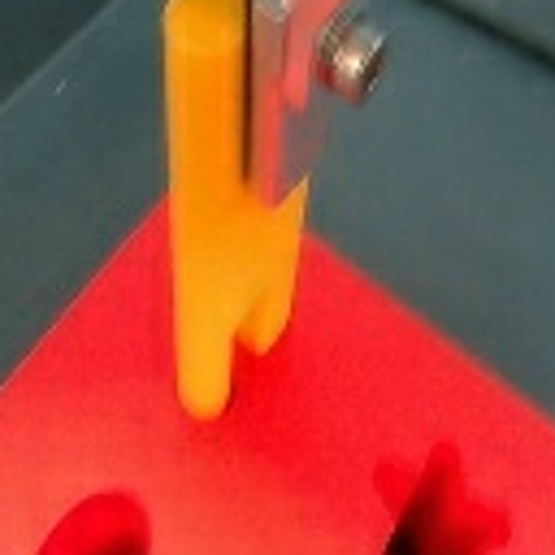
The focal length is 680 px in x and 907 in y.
distance from camera to the spot at <205, 513>: 18.1 centimeters.
the spot at <119, 318> depth: 20.6 centimeters.
the spot at <453, 205> distance from viewpoint: 31.1 centimeters.
viewer distance to the spot at <548, 405>: 26.8 centimeters.
